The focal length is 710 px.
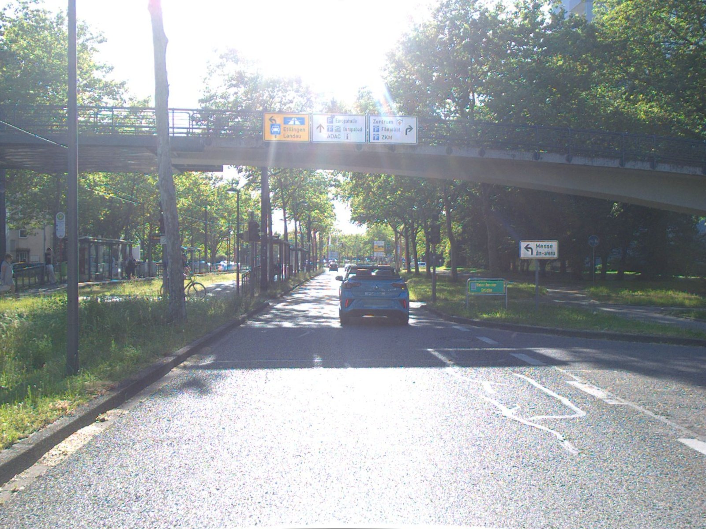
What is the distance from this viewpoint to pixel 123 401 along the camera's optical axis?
7.64m

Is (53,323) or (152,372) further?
(53,323)

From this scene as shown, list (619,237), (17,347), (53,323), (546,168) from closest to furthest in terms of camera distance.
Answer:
(17,347), (53,323), (546,168), (619,237)

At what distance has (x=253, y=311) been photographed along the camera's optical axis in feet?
66.6

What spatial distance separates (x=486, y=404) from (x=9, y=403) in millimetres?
4776

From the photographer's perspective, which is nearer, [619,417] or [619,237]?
[619,417]

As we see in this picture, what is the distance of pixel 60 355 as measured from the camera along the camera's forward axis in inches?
398

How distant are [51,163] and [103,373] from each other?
20899 millimetres

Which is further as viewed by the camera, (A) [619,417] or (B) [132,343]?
(B) [132,343]

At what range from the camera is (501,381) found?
9.11 metres

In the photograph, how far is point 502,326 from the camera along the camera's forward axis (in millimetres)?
17397

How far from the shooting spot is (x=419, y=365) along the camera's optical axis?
418 inches

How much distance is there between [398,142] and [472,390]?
719 inches

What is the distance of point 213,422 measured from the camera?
681 cm

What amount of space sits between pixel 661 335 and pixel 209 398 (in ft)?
33.9

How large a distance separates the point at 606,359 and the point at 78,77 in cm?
863

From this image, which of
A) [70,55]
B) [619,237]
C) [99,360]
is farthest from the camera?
[619,237]

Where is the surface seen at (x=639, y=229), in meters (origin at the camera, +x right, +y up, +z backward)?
(18.98, 2.18, -47.60)

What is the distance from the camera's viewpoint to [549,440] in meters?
6.20

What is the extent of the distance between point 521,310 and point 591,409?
13214mm

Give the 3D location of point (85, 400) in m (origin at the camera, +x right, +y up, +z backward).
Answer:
(-2.63, -1.27, -6.96)

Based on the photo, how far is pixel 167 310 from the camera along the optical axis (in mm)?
16513

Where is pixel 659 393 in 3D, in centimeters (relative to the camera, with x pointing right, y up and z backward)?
(357, -144, -839)
